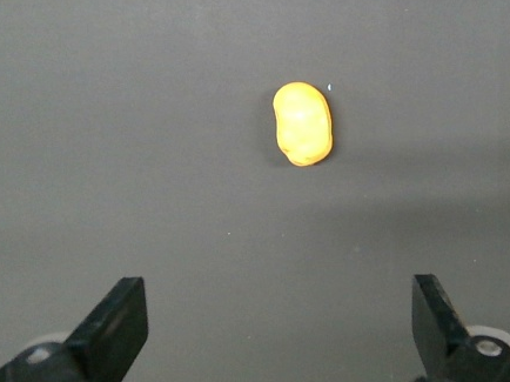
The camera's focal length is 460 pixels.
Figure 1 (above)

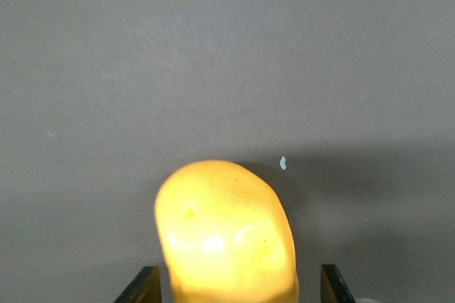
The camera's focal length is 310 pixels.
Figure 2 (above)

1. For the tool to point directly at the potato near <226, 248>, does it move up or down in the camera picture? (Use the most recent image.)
Up.
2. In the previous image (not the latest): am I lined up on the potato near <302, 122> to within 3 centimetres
No.
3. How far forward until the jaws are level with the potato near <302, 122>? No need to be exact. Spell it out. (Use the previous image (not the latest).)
Thirty-three centimetres.
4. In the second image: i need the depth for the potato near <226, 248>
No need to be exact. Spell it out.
Thirteen centimetres.
